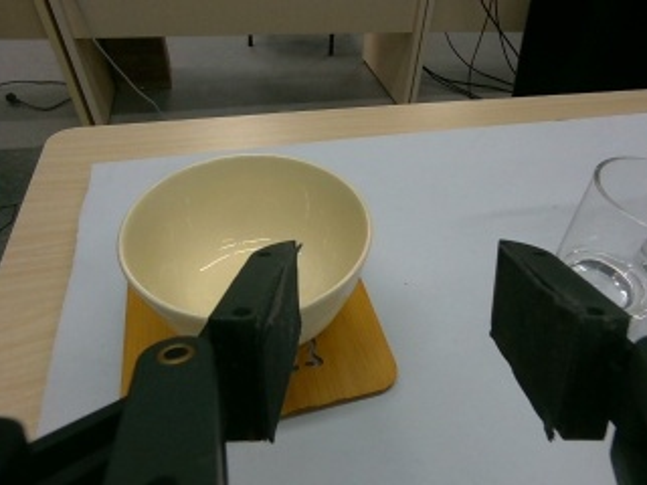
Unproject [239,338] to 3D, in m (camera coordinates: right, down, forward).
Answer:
(-0.013, 0.015, 0.072)

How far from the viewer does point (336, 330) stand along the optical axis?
255 millimetres

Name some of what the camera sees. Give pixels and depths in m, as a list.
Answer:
- orange coaster (354, 354): 0.243 m
- cream bowl (241, 237): 0.276 m

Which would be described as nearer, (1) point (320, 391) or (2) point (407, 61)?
(1) point (320, 391)

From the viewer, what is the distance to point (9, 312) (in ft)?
0.948

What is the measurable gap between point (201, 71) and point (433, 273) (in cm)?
202.8

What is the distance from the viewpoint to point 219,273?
0.877ft

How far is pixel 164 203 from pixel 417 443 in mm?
182

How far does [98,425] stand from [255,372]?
0.076 feet

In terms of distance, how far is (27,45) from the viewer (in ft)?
7.057

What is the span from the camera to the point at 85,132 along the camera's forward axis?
0.444 m

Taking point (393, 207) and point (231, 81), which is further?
point (231, 81)

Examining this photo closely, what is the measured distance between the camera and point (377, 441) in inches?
8.39

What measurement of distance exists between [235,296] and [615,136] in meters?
0.499

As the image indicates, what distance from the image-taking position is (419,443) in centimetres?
21.2

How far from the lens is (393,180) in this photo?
367 mm

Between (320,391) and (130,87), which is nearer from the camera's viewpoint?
(320,391)

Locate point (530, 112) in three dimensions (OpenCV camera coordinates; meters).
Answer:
(0.251, -0.158, 0.509)
